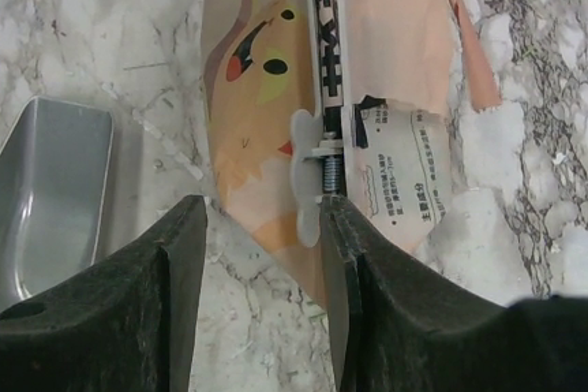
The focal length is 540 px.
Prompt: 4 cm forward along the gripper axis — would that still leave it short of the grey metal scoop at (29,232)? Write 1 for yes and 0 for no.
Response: 1

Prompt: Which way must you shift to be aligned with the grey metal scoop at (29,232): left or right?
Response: Left.

